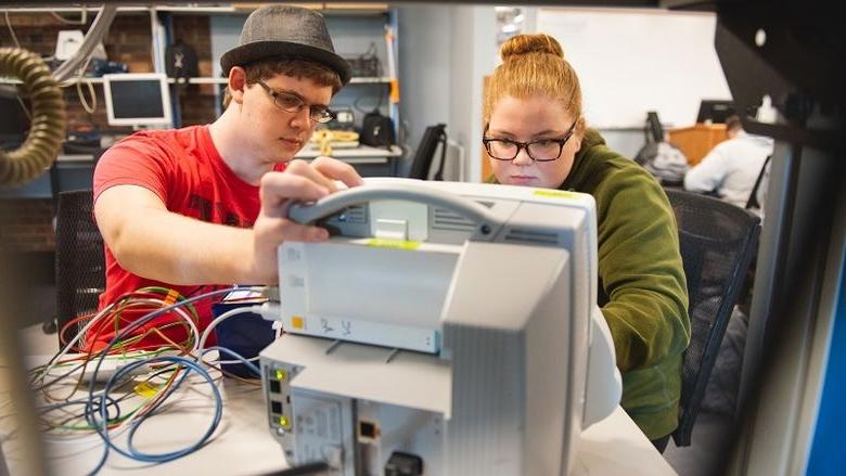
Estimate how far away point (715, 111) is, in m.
4.60
